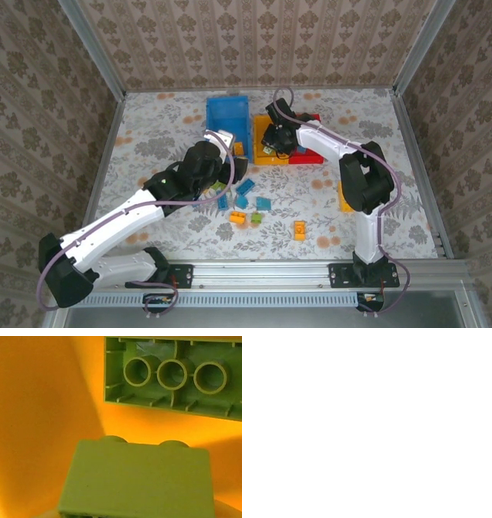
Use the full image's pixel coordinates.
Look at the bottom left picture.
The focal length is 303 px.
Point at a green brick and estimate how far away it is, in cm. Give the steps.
Position in the image: (136, 488)
Endpoints: (59, 512), (214, 512)
Apparent size = 214 - 59 = 155 px
Actual size ≈ 3.0 cm
Distance = focal length × actual size / apparent size = 303 × 3.0 / 155 = 5.9 cm
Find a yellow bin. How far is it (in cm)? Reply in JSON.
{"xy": [12, 396], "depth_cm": 11.8}
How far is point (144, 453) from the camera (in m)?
0.069
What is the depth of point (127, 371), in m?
0.133
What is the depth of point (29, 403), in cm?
12.5
